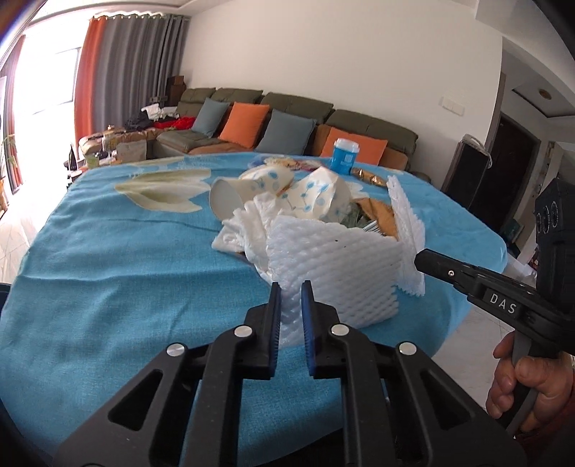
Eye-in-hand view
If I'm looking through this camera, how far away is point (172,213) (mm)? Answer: 222 mm
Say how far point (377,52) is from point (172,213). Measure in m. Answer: 2.006 m
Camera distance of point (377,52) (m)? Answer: 1.266 m
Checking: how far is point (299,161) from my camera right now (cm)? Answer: 46.9 cm
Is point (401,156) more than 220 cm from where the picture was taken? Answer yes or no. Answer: No
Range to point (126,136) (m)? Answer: 1.550 m
